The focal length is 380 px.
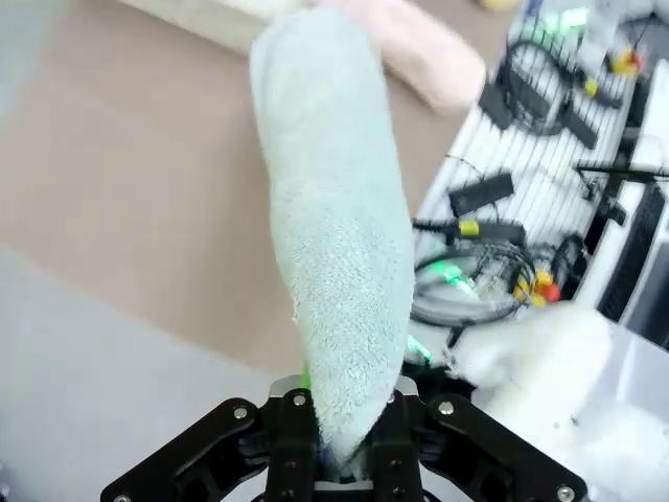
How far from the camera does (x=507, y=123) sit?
676mm

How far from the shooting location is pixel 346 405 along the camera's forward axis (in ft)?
0.332

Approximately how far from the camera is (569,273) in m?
0.776

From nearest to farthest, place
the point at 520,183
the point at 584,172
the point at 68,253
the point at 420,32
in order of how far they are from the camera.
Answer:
the point at 420,32 → the point at 68,253 → the point at 584,172 → the point at 520,183

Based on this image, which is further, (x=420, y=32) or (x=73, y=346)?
(x=73, y=346)

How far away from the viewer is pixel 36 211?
1.315 ft

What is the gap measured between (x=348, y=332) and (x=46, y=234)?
50.0 centimetres

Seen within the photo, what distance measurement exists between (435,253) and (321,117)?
23.40 inches

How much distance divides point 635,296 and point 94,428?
203.6 cm

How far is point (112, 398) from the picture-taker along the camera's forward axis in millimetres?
1287

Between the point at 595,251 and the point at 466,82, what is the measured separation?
62.3cm

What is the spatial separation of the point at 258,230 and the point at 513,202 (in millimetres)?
545

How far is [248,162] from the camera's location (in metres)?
0.459

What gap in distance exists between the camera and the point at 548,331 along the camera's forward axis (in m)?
0.394

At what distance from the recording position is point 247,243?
0.484m

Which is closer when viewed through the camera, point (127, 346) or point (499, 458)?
point (499, 458)

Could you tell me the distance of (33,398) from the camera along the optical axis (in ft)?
3.950

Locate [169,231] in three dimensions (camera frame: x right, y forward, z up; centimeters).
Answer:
(-21.0, 45.6, 3.1)

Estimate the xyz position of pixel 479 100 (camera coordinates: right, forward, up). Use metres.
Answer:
(0.281, 0.652, 0.298)

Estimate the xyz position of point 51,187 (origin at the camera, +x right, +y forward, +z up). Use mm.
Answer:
(-374, 400, 90)

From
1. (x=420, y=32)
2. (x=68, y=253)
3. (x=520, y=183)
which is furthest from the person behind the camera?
(x=520, y=183)

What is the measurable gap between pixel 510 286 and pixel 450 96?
1.542ft

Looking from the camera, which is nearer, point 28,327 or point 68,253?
point 68,253
